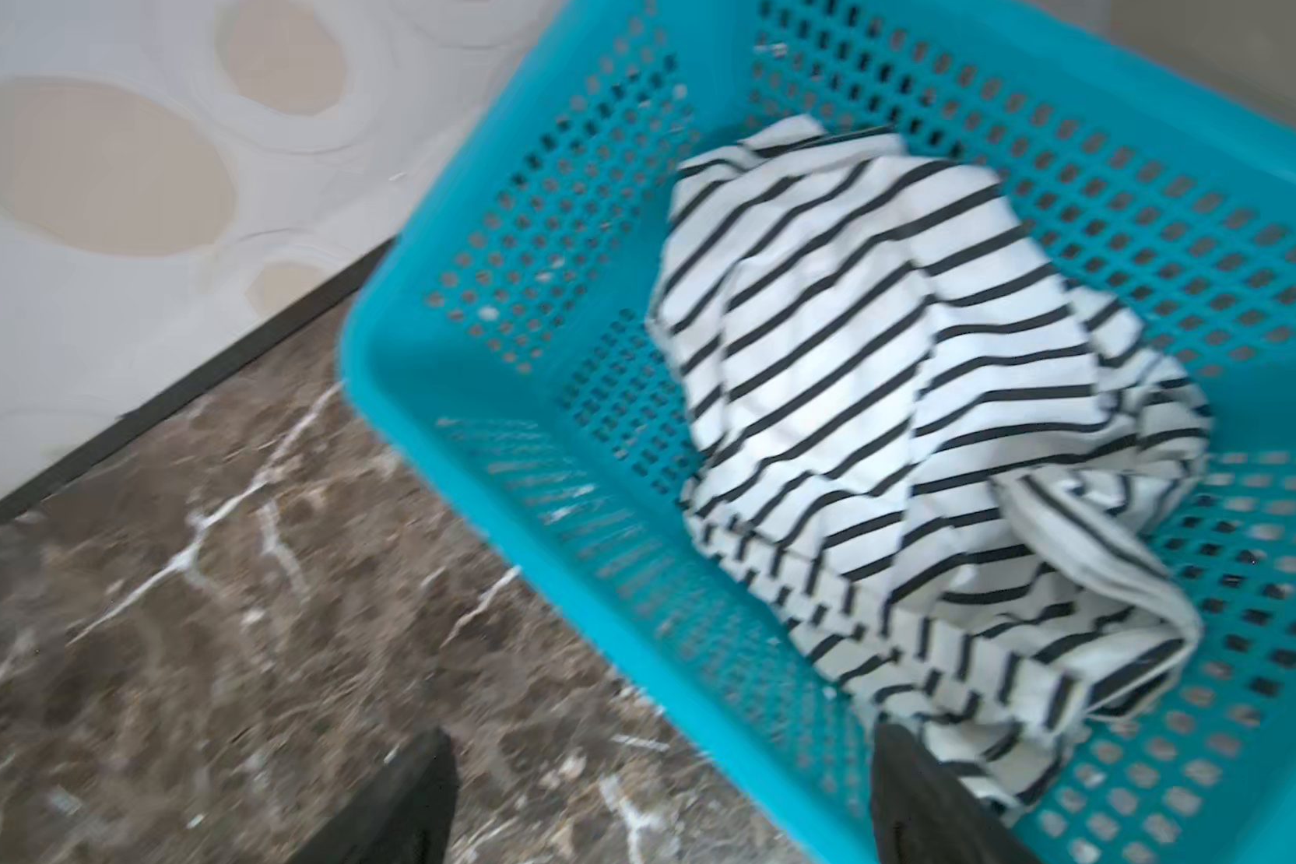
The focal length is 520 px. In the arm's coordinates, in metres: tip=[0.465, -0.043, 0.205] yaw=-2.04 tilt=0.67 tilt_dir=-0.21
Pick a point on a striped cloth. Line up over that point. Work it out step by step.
Striped cloth: pixel (950, 434)
Going straight down, the gripper lands at: (716, 649)
Error right in the picture ≈ 0.110 m
Error up in the picture ≈ 0.087 m
Picture right, in the arm's axes = (cos(yaw), sin(yaw)) = (cos(-2.04), sin(-2.04)) = (-0.452, -0.892)
Picture up, in the arm's axes = (-sin(yaw), cos(yaw)) = (0.892, -0.452)
Move = error right · picture right + error up · picture up = 0.110 · (-0.452, -0.892) + 0.087 · (0.892, -0.452) = (0.028, -0.137) m
Goal = tip + move = (0.465, -0.043) + (0.028, -0.137) = (0.493, -0.180) m
Length of the move = √(0.028² + (-0.137)²) = 0.140 m
Already lined up (within 0.02 m)? 0.140 ≥ 0.02, so no
